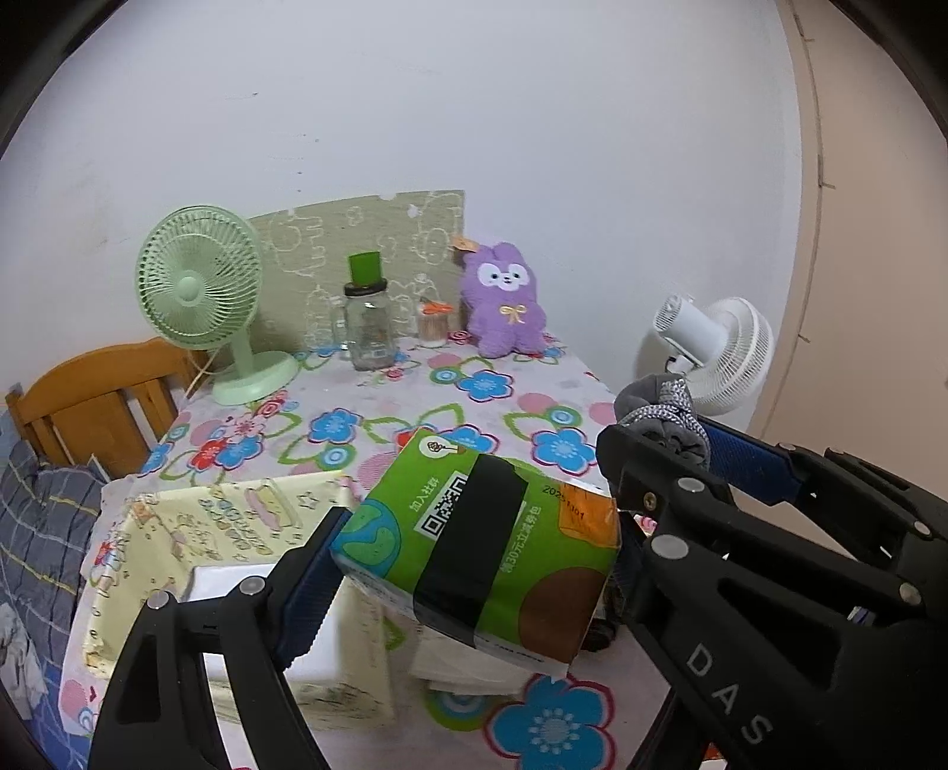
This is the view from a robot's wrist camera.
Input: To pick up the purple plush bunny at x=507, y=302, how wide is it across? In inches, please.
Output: About 5.1 inches, judging by the image.
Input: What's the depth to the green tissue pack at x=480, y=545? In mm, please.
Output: The camera is 92 millimeters from the green tissue pack at x=480, y=545.
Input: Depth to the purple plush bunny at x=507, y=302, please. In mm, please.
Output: 592 millimeters.
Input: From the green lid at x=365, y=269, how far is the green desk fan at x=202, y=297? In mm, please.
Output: They're about 252 millimeters apart.
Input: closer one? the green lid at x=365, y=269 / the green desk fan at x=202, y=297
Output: Looks like the green desk fan.
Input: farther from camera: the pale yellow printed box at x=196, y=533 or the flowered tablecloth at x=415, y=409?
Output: The flowered tablecloth.
